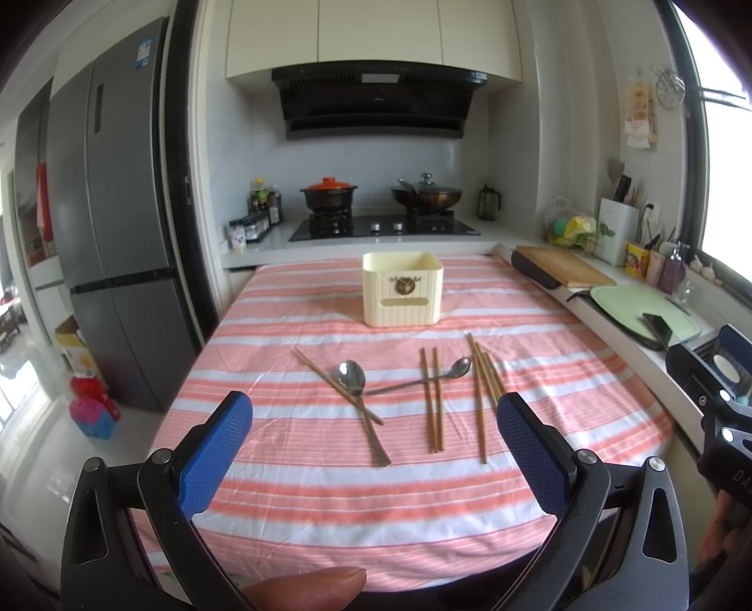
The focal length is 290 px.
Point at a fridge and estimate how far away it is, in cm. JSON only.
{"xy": [134, 310], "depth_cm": 93.8}
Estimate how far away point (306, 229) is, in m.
1.209
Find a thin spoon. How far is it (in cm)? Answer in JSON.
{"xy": [460, 365], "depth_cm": 45.7}
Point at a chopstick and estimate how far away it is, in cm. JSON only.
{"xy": [322, 374], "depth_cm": 47.6}
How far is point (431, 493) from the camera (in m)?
0.280
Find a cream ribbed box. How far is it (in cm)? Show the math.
Location: (400, 283)
Edge pixels: (363, 290), (441, 288)
Span in the image = √((441 - 363)² + (290 - 288)²) = 78 px
Real span ≈ 15.7 cm
Depth = focal length × real span / span in the image = 290 × 15.7 / 78 = 58.4 cm
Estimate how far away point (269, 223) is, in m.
1.284
